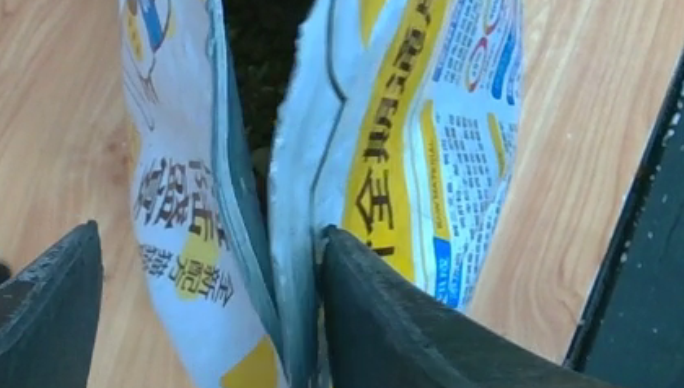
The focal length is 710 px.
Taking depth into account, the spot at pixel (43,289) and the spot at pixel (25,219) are 35 cm apart.
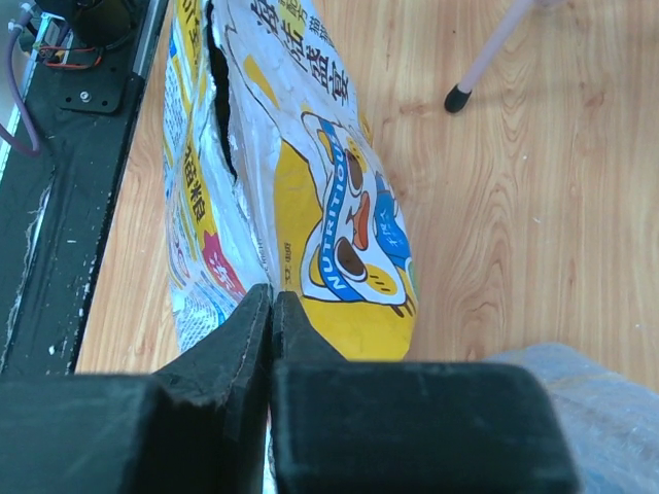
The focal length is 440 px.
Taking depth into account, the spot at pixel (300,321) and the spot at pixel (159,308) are 33 cm apart.
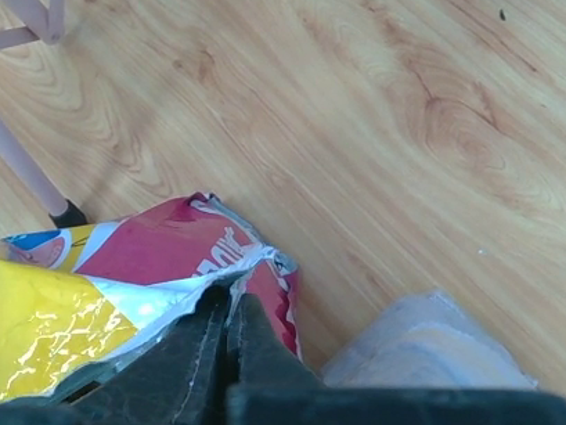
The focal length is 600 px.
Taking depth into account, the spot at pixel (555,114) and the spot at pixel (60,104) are 34 cm apart.
